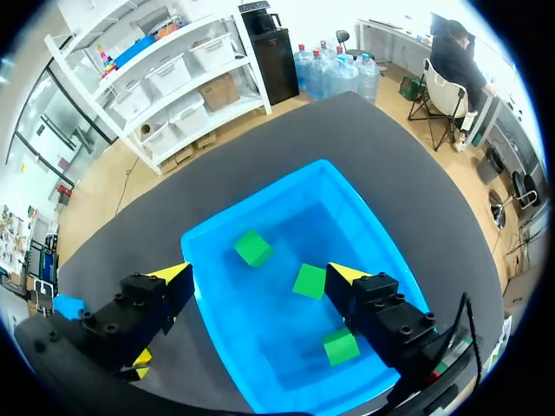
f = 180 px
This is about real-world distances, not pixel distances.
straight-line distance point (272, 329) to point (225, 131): 1.532 m
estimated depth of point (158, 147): 1.210 m
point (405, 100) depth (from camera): 1.204 m
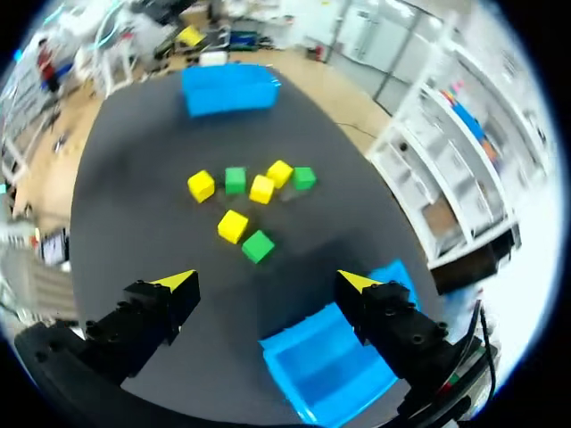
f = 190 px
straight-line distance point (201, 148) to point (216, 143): 0.032 m
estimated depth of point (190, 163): 0.309 m
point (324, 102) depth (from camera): 1.869 m
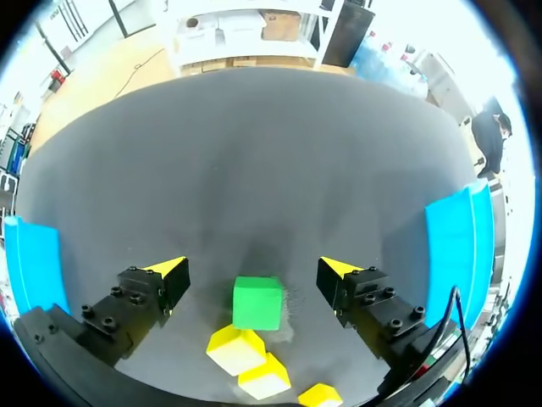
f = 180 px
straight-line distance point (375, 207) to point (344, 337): 0.120 m
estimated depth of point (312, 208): 0.132 m
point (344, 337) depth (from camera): 0.108 m
